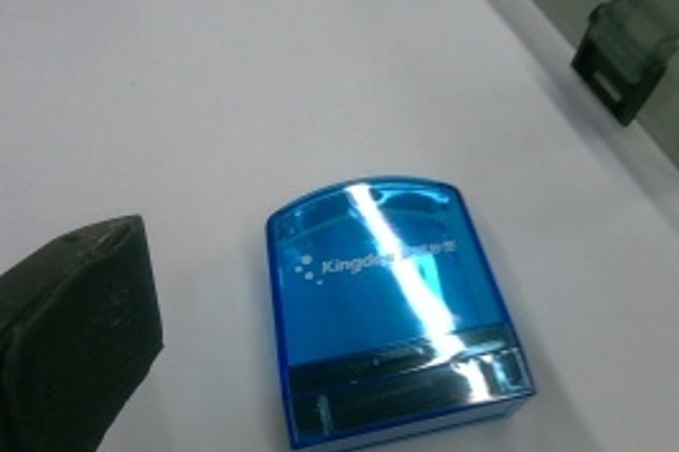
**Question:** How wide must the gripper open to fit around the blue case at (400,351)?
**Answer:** 5 centimetres

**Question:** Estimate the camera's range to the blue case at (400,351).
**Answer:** 11 centimetres

